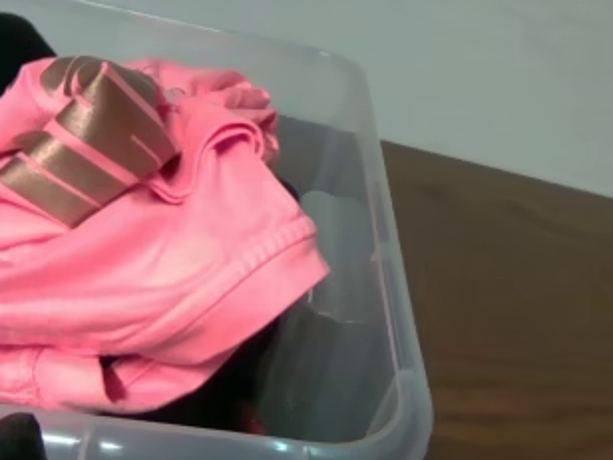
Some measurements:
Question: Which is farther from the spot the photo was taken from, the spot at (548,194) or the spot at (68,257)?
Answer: The spot at (548,194)

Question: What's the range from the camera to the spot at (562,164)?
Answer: 0.592 metres

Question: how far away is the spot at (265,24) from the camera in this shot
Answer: 0.555 metres

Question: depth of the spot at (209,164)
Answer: 0.208 metres

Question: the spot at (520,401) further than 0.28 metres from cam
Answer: Yep

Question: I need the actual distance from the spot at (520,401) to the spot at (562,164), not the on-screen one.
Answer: 0.314 metres

